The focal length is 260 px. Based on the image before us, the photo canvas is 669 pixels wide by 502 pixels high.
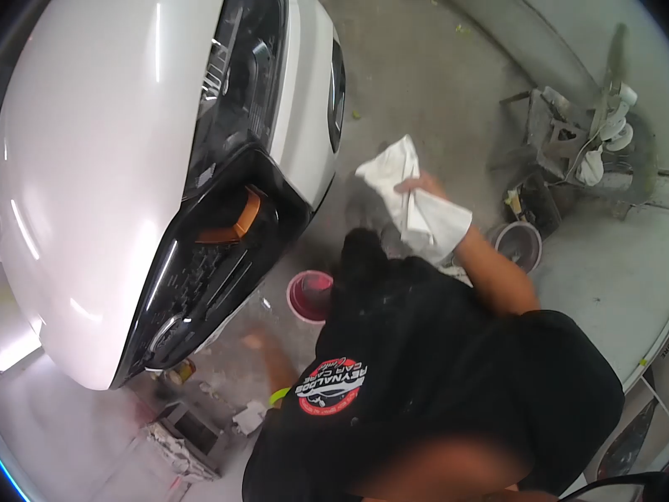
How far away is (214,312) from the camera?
2.260 ft

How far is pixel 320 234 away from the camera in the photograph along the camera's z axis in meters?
1.402

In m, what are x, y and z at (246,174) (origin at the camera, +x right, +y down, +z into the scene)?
(-0.152, -0.132, 0.411)

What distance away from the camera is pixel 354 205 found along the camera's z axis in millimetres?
1286

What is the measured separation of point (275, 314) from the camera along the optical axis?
5.335 ft

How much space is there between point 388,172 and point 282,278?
1.238 metres

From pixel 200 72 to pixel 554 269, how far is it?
1.362m

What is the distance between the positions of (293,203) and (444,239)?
332 mm

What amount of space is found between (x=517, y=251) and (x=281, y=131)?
1.192 metres

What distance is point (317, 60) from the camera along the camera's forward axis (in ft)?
1.460

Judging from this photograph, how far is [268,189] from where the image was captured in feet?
1.634

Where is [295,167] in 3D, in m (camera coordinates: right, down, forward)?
(-0.081, -0.173, 0.510)

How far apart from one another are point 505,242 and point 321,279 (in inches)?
38.83

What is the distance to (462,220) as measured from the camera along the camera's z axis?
0.375 meters

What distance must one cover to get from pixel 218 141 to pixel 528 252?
1.315 m

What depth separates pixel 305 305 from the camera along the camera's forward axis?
1.329 metres

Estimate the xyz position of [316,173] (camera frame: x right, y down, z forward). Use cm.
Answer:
(-4.0, -17.2, 55.0)

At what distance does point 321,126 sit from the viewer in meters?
0.513
